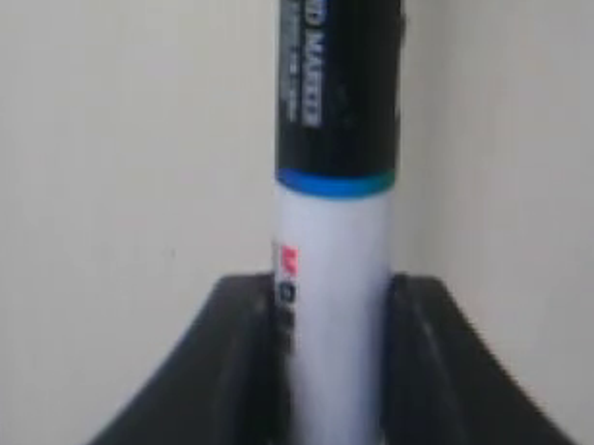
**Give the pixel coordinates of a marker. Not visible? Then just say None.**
(337, 2)

